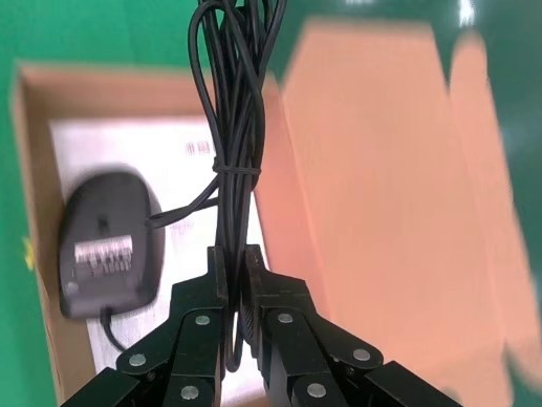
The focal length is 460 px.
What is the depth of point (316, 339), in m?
0.108
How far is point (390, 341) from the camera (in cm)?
33.1
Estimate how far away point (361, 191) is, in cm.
33.9
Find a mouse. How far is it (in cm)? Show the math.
Position in the image: (109, 241)
Edges: (111, 170), (111, 314)
Apparent size = 314 - 170 = 144 px
Actual size ≈ 8.8 cm
Distance from the camera = focal length × actual size / apparent size = 460 × 8.8 / 144 = 28.1 cm
